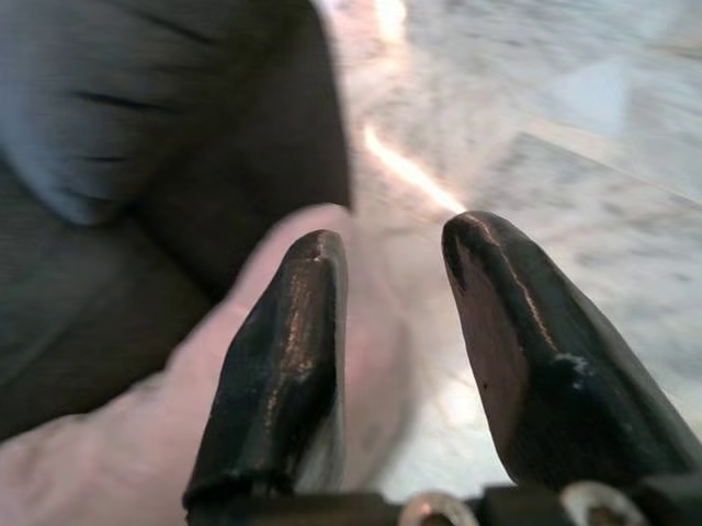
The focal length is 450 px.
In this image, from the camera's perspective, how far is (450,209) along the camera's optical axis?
0.790 m

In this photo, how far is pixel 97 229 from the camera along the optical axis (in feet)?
1.087

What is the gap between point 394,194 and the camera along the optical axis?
0.833 meters

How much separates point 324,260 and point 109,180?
26.3cm

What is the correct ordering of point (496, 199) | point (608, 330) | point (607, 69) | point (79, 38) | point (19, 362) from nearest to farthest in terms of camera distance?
point (608, 330)
point (79, 38)
point (19, 362)
point (496, 199)
point (607, 69)

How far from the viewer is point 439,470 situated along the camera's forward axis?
0.561 m

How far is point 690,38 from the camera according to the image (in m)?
0.898

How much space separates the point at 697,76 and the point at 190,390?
1035mm

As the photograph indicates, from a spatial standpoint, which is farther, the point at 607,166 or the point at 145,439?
the point at 607,166

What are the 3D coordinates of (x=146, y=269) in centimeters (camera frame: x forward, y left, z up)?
(36.2, 16.5, -1.4)

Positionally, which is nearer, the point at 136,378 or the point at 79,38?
the point at 79,38

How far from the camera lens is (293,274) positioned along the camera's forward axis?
7.1 cm

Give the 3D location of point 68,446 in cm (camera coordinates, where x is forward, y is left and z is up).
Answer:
(35.1, 22.3, -15.5)

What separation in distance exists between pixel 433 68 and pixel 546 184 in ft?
1.323

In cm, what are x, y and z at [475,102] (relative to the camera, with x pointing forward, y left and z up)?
(91.9, -26.3, 31.1)

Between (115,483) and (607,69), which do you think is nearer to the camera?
(115,483)

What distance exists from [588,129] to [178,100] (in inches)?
31.41

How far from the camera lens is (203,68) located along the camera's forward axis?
27.6cm

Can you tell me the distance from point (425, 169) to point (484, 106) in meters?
0.200

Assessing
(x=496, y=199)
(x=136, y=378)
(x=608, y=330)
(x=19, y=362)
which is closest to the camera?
(x=608, y=330)

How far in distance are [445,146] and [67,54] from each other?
71.5cm

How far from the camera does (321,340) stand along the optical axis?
6.1 centimetres

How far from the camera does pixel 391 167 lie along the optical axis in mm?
871
